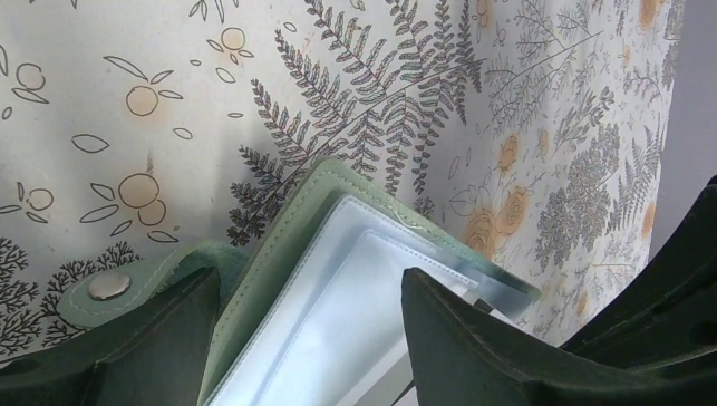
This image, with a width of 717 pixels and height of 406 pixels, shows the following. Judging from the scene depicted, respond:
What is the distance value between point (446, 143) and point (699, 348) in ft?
0.40

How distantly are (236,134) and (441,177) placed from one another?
0.383 feet

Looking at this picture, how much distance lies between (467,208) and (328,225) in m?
0.13

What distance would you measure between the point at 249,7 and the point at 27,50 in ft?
0.20

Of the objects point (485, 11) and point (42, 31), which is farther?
point (485, 11)

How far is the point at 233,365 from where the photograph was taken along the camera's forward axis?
0.15 metres

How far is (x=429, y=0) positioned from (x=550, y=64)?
0.13 meters

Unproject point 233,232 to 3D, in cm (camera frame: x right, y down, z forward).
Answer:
(-4.0, 1.0, 15.2)

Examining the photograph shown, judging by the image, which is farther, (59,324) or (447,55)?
(447,55)

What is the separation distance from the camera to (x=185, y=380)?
4.44 inches

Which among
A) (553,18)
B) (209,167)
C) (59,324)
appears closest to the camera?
(59,324)

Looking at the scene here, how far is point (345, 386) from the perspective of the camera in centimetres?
18.1

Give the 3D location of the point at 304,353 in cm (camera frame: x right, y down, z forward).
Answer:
(-1.9, 5.2, 16.3)

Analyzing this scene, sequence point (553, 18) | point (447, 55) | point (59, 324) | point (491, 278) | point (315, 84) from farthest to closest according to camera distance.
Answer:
point (553, 18)
point (447, 55)
point (491, 278)
point (315, 84)
point (59, 324)

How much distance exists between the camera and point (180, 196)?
13.5 cm

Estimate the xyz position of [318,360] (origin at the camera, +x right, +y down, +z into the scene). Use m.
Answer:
(-0.014, 0.056, 0.168)

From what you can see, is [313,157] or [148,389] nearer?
[148,389]

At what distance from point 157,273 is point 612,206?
16.53 inches

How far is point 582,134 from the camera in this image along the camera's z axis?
0.35 m

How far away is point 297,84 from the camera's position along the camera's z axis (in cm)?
16.0

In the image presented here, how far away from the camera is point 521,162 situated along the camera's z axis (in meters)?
0.29

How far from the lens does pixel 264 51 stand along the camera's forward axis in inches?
5.84

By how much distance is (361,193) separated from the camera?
0.497 ft
